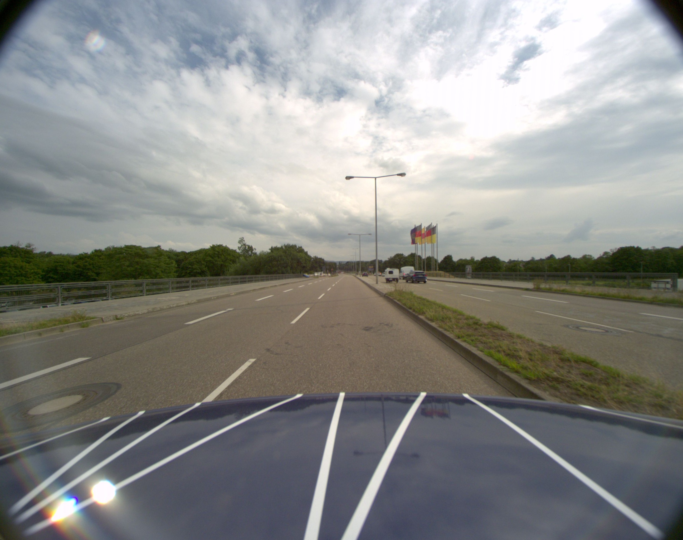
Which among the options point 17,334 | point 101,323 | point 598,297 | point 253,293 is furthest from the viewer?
point 253,293

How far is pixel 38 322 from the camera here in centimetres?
836

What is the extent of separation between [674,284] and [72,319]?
28.6 metres

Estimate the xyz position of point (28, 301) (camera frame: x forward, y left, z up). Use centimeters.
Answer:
(990, 1300, -118)

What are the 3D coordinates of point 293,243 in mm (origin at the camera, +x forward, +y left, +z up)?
(69939, 14354, 8507)

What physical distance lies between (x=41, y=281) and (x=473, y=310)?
294ft

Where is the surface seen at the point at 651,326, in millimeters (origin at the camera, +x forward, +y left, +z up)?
(7468, -9621, -1666)

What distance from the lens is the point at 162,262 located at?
66.5m

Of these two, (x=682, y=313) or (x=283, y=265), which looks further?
(x=283, y=265)

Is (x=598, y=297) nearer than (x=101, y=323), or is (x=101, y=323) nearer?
(x=101, y=323)

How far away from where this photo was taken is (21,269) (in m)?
54.4

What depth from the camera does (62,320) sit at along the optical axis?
308 inches

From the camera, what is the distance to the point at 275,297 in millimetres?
16316

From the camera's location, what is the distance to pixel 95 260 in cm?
7012

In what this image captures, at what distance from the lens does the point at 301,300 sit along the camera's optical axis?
1374 centimetres

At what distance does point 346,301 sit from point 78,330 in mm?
10176

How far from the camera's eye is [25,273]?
54.6 metres

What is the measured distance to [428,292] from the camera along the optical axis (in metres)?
17.7

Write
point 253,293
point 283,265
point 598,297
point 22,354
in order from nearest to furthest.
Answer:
1. point 22,354
2. point 598,297
3. point 253,293
4. point 283,265

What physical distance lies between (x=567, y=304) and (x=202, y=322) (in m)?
16.8

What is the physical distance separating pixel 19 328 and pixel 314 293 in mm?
13123

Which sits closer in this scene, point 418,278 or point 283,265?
point 418,278

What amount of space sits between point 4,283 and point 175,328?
270 feet
